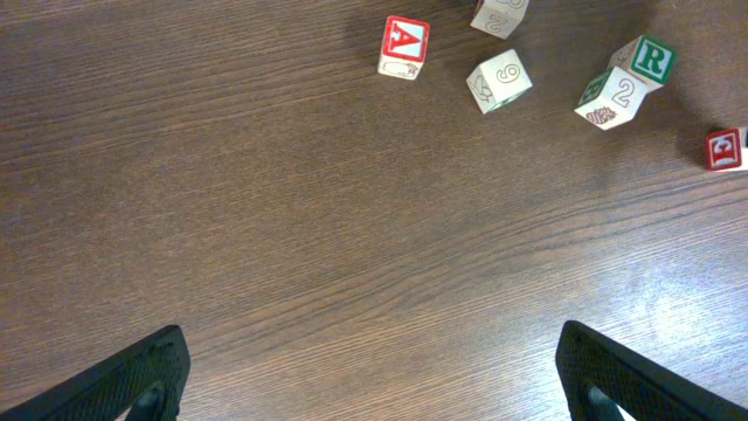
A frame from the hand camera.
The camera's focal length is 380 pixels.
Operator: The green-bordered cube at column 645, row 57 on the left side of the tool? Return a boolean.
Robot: False
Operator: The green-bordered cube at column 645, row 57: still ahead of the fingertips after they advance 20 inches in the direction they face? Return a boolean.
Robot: False
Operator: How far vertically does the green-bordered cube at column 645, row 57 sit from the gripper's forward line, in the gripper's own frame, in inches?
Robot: 2 inches up.
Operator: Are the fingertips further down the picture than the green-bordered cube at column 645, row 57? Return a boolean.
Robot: True.
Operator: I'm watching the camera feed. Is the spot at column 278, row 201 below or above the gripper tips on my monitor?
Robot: Above.
